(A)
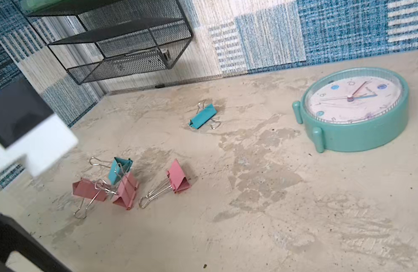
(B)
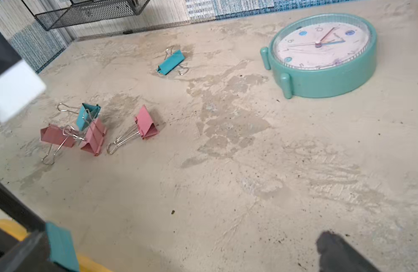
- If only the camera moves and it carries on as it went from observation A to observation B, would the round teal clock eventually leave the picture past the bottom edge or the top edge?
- The top edge
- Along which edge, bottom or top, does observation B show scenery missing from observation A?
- Bottom
